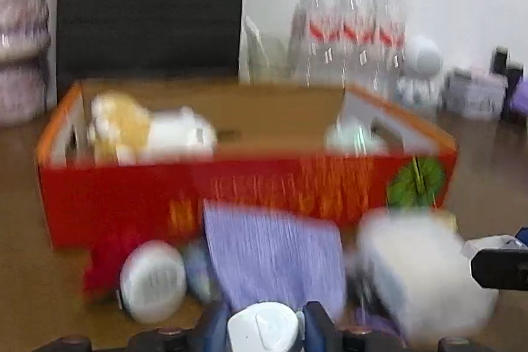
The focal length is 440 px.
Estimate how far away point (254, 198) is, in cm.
31.3
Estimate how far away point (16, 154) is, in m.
0.450
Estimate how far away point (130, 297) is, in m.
0.227
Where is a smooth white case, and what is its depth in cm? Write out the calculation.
Pixel: (266, 335)
Opposite edges: (230, 343), (303, 332)
Span in the image = sqrt((303 - 230)^2 + (343 - 332)^2) = 74 px
Real span: about 2.3 cm
Depth = focal length * real span / span in the image = 440 * 2.3 / 74 = 13.7 cm
